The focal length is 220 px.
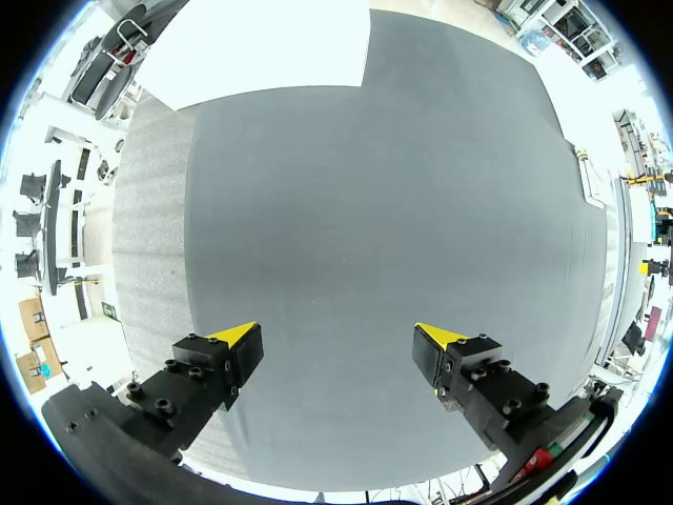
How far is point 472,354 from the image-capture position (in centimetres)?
6.2

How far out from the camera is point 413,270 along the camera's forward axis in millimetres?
311

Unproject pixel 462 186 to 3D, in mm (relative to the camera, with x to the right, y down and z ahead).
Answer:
(202, -103, 306)

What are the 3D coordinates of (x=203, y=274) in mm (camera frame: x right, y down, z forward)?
(-216, 38, 316)

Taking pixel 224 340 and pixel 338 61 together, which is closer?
pixel 224 340

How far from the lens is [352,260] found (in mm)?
312

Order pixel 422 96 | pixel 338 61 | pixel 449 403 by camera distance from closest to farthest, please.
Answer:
pixel 449 403
pixel 338 61
pixel 422 96

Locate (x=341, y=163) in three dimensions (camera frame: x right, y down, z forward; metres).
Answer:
(0.007, -0.127, 0.307)

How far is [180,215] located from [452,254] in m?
0.453

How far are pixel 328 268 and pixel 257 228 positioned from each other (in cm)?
12.0

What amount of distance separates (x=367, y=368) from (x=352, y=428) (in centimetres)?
15.0

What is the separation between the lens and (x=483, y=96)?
0.297 m

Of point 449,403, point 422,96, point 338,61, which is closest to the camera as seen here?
point 449,403

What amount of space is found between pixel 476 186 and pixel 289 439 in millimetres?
590

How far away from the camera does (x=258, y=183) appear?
12.18 inches

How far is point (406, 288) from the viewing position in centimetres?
31.2

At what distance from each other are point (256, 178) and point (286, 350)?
270 mm

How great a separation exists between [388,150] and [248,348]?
31.4cm

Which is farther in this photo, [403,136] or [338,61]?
[403,136]

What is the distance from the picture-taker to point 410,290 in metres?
0.312

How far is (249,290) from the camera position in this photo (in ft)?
1.035

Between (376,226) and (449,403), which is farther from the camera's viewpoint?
(376,226)

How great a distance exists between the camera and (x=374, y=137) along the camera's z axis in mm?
305
